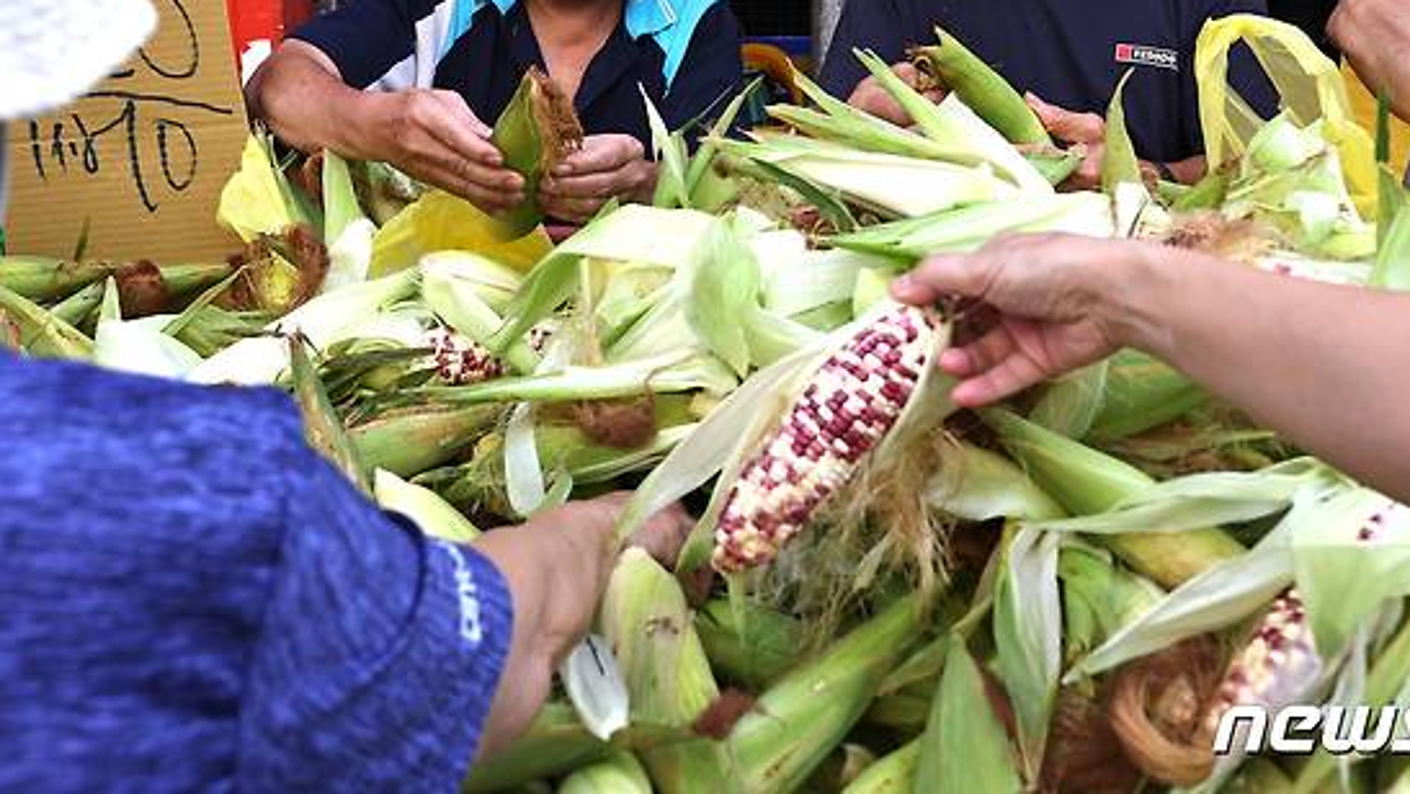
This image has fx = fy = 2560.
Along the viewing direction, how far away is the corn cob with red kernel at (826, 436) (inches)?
58.4 in
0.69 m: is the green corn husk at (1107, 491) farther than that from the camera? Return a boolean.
true
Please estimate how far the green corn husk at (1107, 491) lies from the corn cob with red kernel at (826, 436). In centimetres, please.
17.0 cm
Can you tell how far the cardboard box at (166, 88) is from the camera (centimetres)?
224.8 cm
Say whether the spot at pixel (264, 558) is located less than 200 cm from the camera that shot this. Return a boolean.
true
